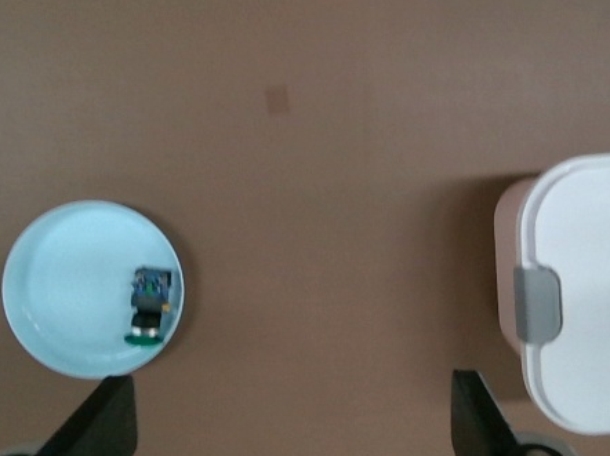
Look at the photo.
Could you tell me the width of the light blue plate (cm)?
18.3 centimetres
